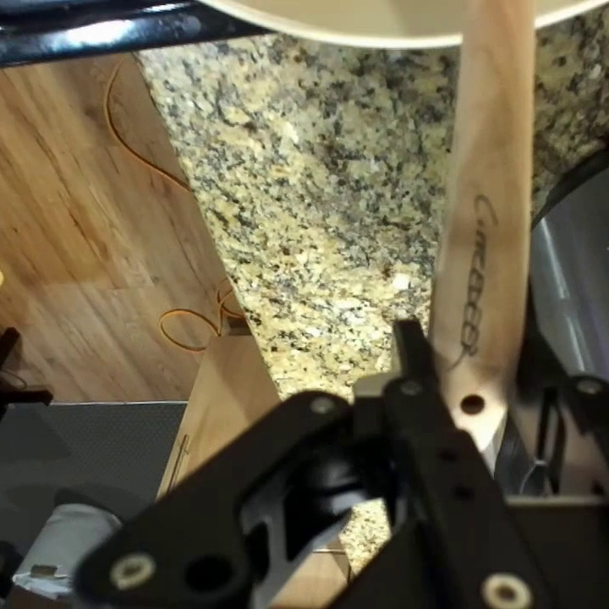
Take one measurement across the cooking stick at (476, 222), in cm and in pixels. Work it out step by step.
Actual span: about 2.0 cm
Edge pixels: (445, 220), (529, 227)
Span in the image = sqrt((529 - 445)^2 + (227 - 220)^2) = 84 px
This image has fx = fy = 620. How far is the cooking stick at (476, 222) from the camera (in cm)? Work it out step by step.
Depth = focal length * actual span / span in the image = 620 * 2.0 / 84 = 14.8 cm
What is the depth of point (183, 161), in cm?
39.9
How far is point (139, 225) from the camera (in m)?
1.640
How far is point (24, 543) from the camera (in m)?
3.510
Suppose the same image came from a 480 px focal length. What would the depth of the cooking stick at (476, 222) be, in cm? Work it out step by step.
Depth = focal length * actual span / span in the image = 480 * 2.0 / 84 = 11.4 cm
